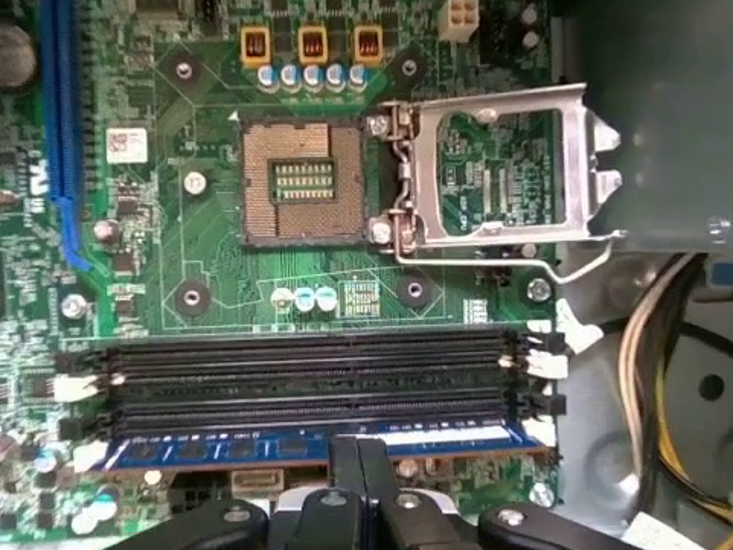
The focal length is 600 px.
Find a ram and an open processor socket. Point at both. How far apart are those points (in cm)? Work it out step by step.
Ram: at (221, 447), depth ≈ 18.9 cm
Open processor socket: at (302, 180), depth ≈ 20.0 cm
Gap across the image ≈ 8.9 cm
Depth gap = 20.0 − 18.9 = 1.1 cm
Distance = √(gap across the image² + depth gap²) = √(8.9² + 1.1²) = 9.0 cm
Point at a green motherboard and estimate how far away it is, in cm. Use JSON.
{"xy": [179, 249], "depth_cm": 19.9}
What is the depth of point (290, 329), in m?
0.202
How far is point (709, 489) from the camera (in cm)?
22.5
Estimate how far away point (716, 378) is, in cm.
22.2
